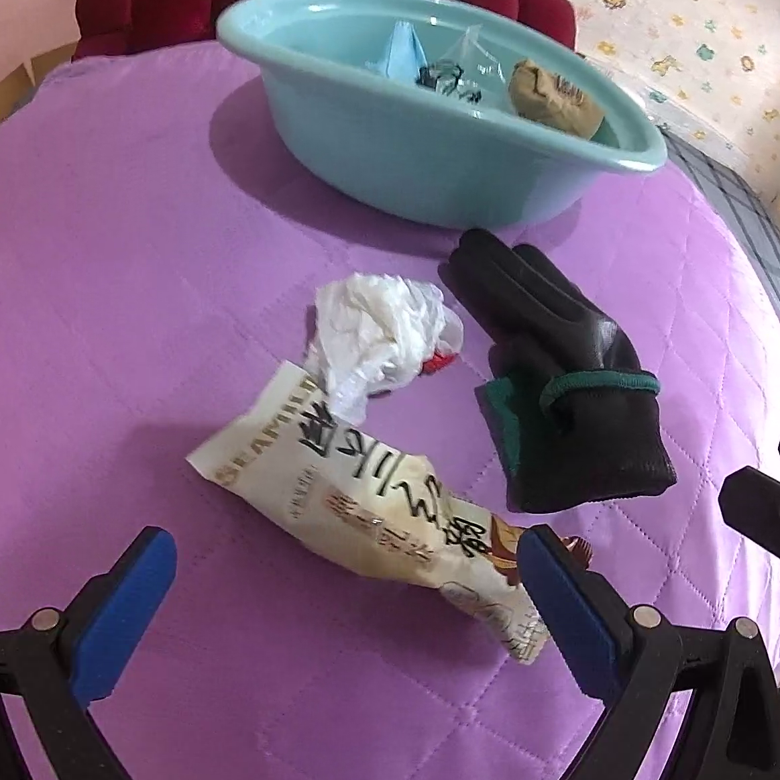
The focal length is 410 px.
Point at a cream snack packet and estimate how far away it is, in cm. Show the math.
Pixel: (370, 506)
Edge pixels: (352, 570), (428, 460)
Size in pixels = sqrt((428 - 352)^2 + (570 - 460)^2) = 134 px
Real size: about 4.6 cm
Depth = focal length * real size / size in pixels = 410 * 4.6 / 134 = 14.1 cm
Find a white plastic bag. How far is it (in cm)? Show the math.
Pixel: (377, 324)
Edge pixels: (335, 281), (408, 382)
Size in pixels = sqrt((408 - 335)^2 + (382 - 281)^2) = 125 px
Real size: about 4.7 cm
Depth = focal length * real size / size in pixels = 410 * 4.7 / 125 = 15.4 cm
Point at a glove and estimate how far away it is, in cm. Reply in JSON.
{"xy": [571, 394], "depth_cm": 13.4}
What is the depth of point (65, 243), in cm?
17.9
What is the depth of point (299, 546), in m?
0.145
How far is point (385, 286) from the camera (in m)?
0.145
